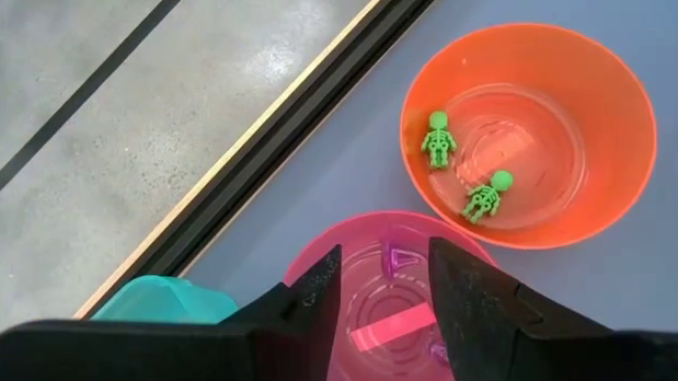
- What's the distance between point (x=605, y=108) and point (x=47, y=135) in metres? Just the number.
= 1.73
- What's the distance between point (x=160, y=70) and point (x=193, y=279) in metres? Just the number.
= 1.33
- What's the distance between point (x=628, y=115) and point (x=210, y=54) in metres? Just the number.
= 1.36
- Check which of point (x=605, y=108) and point (x=160, y=70) is farther from the camera.
= point (x=160, y=70)
- hey which is further back, point (x=47, y=135) or point (x=193, y=279)
= point (x=47, y=135)
- Need the farther of point (x=210, y=54) and point (x=628, y=115) from the camera.
= point (x=210, y=54)
- Quick one: depth of point (x=180, y=25) in metres? Just the number.
= 1.36
